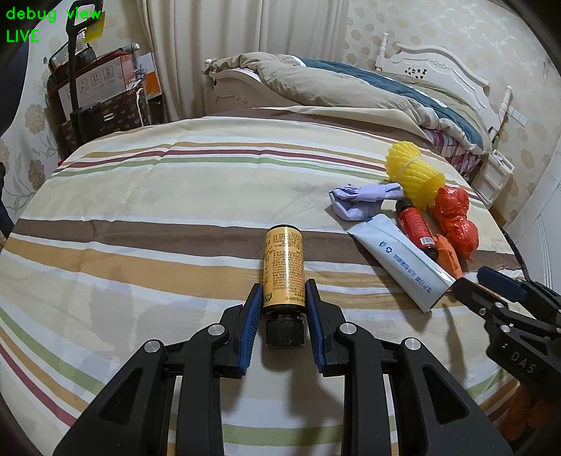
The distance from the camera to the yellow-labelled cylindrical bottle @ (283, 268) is 11.4 centimeters.
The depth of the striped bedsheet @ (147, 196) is 18.2 centimeters.
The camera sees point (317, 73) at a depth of 50.2 centimeters.
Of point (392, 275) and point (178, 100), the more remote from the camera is point (178, 100).
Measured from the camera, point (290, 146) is 25.6 centimeters away.
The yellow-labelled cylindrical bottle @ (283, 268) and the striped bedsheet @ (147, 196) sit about 16.0 centimeters from each other.
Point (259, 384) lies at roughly 9.6 centimeters from the camera.
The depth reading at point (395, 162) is 19.8 centimeters.
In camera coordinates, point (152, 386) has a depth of 4.4 centimeters.
